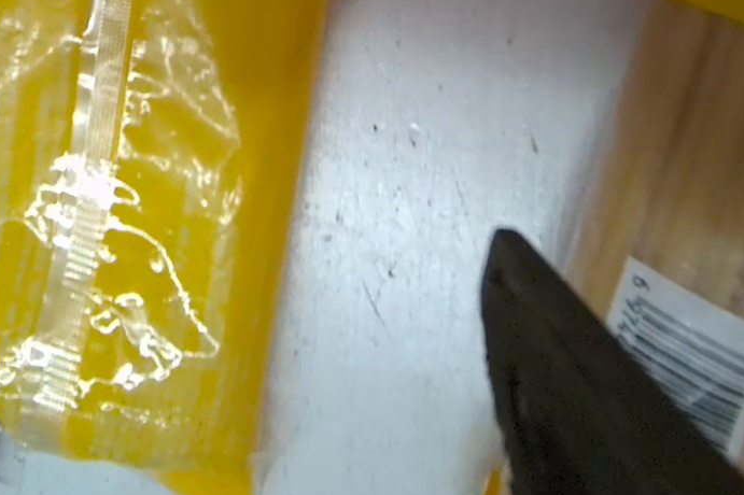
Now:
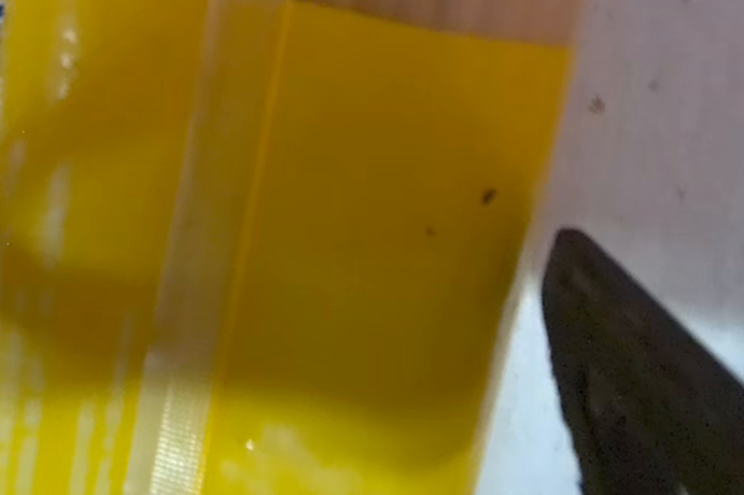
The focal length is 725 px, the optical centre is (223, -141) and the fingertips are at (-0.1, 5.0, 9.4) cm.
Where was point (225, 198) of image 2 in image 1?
out of view
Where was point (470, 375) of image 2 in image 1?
[279, 68]
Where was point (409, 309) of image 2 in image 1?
[236, 18]
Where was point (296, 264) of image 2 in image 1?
out of view
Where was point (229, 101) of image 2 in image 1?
out of view
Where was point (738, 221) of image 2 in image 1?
out of view
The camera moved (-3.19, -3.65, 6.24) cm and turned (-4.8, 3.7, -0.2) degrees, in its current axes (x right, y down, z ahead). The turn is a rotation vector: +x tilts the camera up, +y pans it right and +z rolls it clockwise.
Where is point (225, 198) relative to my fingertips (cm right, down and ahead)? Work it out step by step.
Match in image 1: out of view, so can't triangulate
Depth by eye ≈ 9.4 cm
Right of the camera ≈ 0.0 cm
Down from the camera ≈ 4.1 cm
From the fingertips = (right, down, depth) − fingertips = (0.0, 4.1, 9.4) − (-0.1, 5.0, 9.4) = (0.1, -0.9, 0.0) cm
If I closed now, would that point be between the fingertips? yes
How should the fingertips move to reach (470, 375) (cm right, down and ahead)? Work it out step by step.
Match in image 1: (279, 68)
Lens distortion: small
Without the rotation = (279, 68) rotated by (4.8, -3.7, 0.2) degrees = (231, 3)
Shift in y = 3 − 375 = -372 px
Pixels from centre = 3 − (-141) = 144 px
Depth = (focal length × move down − pixels from centre × move ahead) ÷ shift = (725 × (-3.65) − 144 × 6.24) ÷ (-372) = (-2646.25 − 898.56) ÷ (-372) = -3544.81 ÷ (-372) = 9.5 cm
Right of the camera ≈ 3.3 cm
Down from the camera ≈ 6.4 cm
From the fingertips = (right, down, depth) − fingertips = (3.3, 6.4, 9.5) − (-0.1, 5.0, 9.4) = (3.4, 1.4, 0.1) cm
If I closed now, would that point be between the fingertips? maybe
